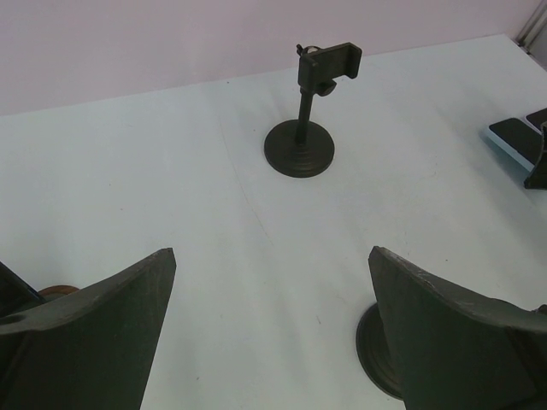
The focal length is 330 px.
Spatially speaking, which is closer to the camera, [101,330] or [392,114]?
[101,330]

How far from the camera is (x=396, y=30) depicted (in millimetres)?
649

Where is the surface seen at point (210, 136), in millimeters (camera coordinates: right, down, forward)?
(-108, -117, 549)

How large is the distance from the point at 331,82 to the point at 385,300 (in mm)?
340

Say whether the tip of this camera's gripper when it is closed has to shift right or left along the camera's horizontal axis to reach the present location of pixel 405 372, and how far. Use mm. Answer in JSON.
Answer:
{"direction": "right", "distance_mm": 44}

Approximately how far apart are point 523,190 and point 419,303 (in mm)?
551

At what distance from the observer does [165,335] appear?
38.5 cm

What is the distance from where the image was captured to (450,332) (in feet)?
0.257

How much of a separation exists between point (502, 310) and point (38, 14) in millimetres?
605

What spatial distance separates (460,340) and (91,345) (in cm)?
8.9

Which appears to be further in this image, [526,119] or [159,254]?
[526,119]

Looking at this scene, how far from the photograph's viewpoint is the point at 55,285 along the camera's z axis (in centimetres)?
40.2

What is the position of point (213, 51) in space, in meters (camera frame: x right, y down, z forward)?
(-0.109, -0.269, 0.573)

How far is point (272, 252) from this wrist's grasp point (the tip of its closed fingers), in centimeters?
30.0

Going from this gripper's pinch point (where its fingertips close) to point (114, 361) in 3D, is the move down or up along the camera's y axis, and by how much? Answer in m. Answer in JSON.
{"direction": "down", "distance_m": 0.027}

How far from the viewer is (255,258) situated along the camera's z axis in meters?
0.441

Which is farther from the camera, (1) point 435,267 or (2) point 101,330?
(1) point 435,267

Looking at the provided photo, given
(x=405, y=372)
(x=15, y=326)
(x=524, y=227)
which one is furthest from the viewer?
(x=524, y=227)

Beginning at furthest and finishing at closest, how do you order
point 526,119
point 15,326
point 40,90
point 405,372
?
point 526,119
point 40,90
point 405,372
point 15,326

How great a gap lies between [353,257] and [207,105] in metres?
0.361

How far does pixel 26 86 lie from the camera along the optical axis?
52.6 centimetres

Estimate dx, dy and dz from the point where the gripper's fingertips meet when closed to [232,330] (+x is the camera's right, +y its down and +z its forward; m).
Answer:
(-0.049, 0.127, 0.242)

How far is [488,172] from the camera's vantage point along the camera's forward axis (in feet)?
1.758

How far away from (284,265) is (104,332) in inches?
13.96

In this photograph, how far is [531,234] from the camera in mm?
479

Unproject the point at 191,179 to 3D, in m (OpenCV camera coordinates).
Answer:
(-0.127, -0.042, 0.501)

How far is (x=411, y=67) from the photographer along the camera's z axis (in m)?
0.669
